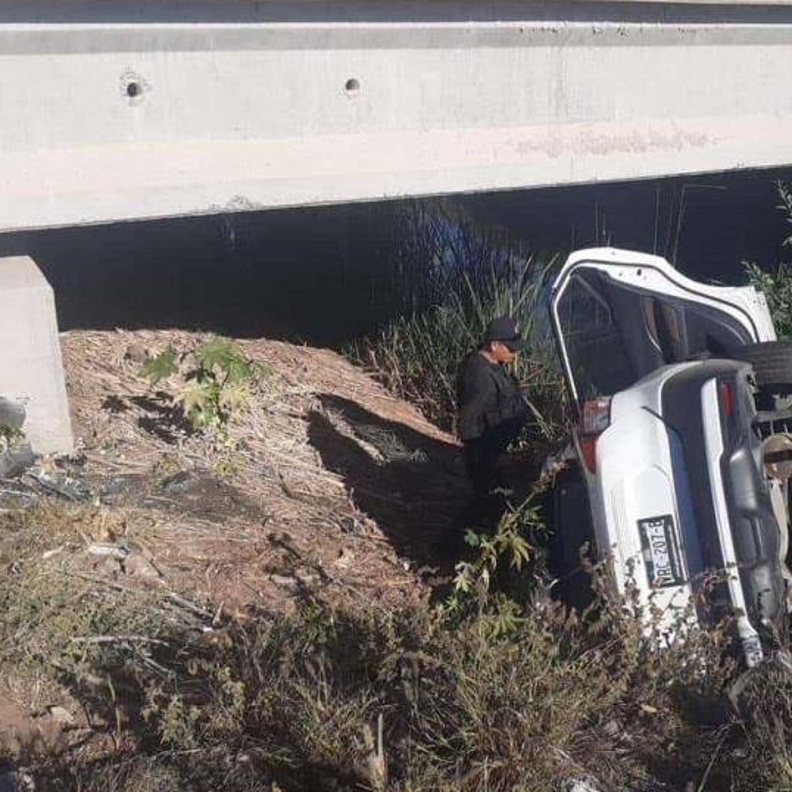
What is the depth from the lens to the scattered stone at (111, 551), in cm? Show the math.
Opposite edges: (87, 546), (130, 554)
True span parallel to the image plane ≈ 19.8 cm
Span in pixels = √((130 - 87)² + (554 - 546)²) = 44 px
Focal length ≈ 1270 px
Depth = focal length · true span / span in pixels = 1270 · 19.8 / 44 = 571.5 cm
